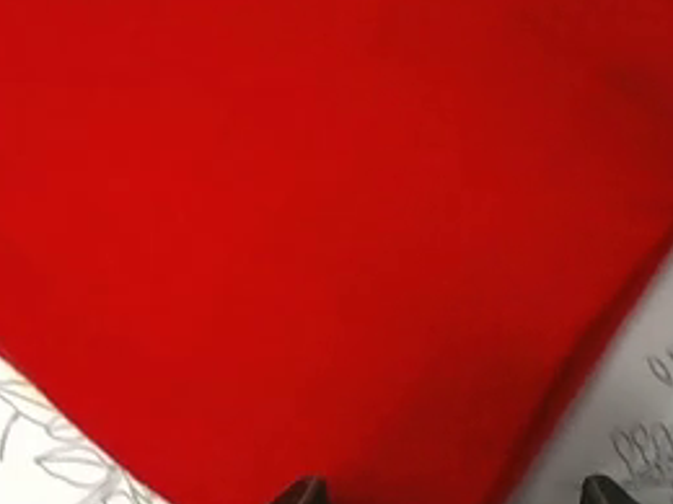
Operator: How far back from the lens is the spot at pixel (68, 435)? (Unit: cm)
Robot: 19.6
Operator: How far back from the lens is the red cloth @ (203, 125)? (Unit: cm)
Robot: 16.8
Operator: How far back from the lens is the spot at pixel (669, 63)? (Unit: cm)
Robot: 12.9
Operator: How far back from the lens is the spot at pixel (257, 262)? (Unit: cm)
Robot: 16.6
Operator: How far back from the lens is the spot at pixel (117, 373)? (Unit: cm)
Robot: 18.4
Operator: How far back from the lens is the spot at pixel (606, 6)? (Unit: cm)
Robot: 13.3
